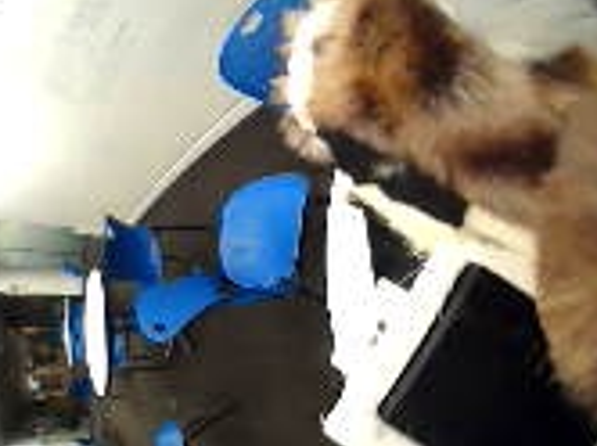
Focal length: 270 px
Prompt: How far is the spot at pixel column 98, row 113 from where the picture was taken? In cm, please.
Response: 209.4cm

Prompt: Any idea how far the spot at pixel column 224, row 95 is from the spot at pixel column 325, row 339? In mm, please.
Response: 2117mm

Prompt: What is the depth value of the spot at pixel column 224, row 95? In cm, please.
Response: 228.8cm

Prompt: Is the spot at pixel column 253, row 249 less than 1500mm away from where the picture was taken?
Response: Yes

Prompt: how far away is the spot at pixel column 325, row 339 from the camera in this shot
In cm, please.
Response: 135.5cm

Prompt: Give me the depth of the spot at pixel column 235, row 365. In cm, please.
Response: 174.3cm

